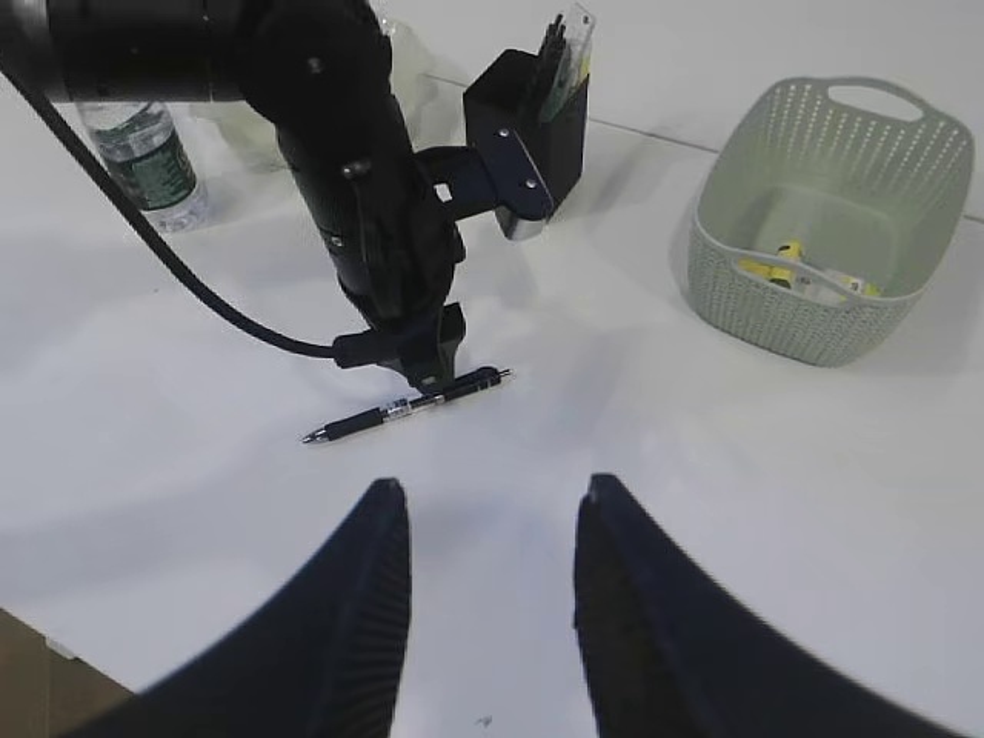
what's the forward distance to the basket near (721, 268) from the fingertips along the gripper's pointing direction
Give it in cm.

36cm

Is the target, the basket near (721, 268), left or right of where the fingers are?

right

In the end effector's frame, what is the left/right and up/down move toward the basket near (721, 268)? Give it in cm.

right 16cm, down 9cm

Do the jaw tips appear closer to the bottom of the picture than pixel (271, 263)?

yes

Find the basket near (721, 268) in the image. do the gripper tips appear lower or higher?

lower

